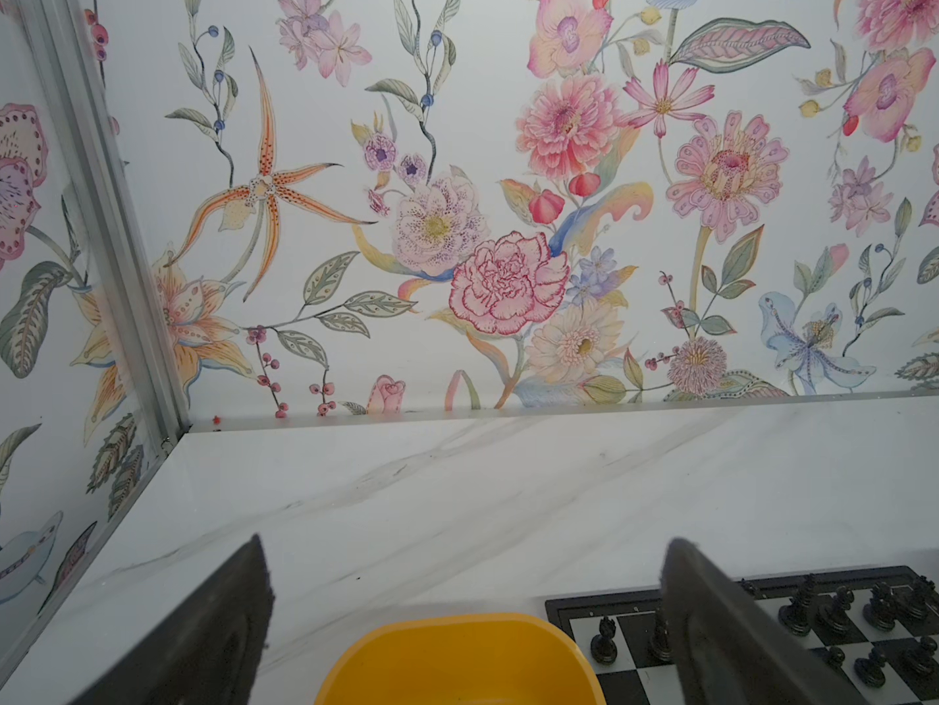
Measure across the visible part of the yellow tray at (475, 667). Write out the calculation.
True span ≈ 15.2 cm
Edge pixels: (334, 667), (590, 667)
Span in pixels = 590 − 334 = 256 px
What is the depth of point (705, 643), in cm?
7.9
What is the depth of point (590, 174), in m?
0.54
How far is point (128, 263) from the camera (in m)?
0.49
